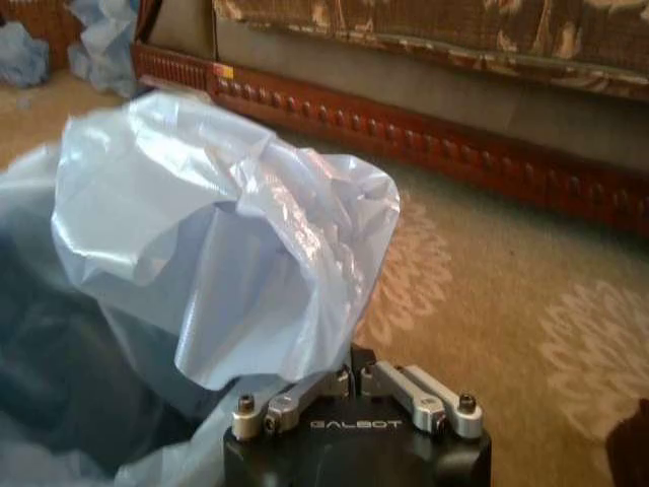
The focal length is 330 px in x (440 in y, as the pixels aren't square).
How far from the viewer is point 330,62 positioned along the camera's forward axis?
2.337 ft

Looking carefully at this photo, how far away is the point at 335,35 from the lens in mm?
609

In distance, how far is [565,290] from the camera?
62.4cm

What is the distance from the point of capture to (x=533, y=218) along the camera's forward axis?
0.773 m

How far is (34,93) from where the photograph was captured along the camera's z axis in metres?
1.006

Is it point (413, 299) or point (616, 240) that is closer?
point (413, 299)

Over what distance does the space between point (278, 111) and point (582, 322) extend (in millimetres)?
699

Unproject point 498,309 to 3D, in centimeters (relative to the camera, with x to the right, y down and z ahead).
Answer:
(30.1, 8.0, 58.1)

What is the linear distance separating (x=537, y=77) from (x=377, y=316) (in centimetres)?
38.9

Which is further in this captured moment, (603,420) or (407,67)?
(407,67)

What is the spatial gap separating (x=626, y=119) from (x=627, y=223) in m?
0.153

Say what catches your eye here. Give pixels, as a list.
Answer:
- bag (224, 255)

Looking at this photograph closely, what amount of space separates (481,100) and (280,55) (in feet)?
1.425

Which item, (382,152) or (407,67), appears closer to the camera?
(407,67)

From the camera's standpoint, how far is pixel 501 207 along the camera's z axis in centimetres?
79.4

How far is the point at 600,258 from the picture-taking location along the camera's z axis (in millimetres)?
696

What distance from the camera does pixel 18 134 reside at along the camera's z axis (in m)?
0.841

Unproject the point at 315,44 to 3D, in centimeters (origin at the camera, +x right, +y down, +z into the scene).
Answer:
(-2.6, -32.9, 70.4)
